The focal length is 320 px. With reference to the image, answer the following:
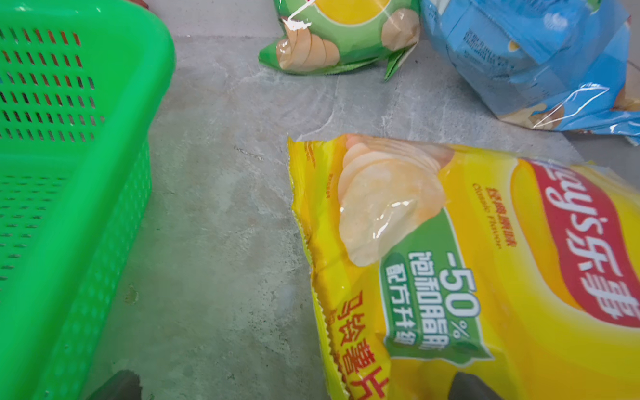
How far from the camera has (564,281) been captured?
134 mm

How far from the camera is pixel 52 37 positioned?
0.601 feet

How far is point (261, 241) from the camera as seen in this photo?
20.6cm

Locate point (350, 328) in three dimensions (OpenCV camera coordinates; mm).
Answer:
(10, 42, 115)

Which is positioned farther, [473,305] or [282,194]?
[282,194]

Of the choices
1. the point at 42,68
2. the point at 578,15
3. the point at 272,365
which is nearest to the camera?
the point at 272,365

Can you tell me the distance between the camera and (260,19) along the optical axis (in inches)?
15.35

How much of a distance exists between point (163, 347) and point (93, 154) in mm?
101

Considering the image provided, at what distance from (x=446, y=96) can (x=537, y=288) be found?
23.9 centimetres

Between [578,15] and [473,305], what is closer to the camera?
[473,305]

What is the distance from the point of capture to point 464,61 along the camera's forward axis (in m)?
0.265

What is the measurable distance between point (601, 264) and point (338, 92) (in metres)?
0.237

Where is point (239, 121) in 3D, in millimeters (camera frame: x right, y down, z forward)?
(-72, -64, 279)

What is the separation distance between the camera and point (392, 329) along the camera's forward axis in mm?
108

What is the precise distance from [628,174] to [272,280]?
320 mm

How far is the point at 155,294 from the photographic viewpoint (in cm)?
17.7

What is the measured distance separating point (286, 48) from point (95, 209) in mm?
242

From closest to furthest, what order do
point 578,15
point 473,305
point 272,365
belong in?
1. point 473,305
2. point 272,365
3. point 578,15

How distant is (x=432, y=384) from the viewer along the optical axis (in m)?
0.113

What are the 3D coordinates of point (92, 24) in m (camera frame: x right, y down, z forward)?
(-0.133, -0.096, 0.178)

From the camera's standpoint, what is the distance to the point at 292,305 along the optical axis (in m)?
0.182

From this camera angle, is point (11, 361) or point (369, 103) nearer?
point (11, 361)

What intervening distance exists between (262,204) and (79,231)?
13.8 centimetres
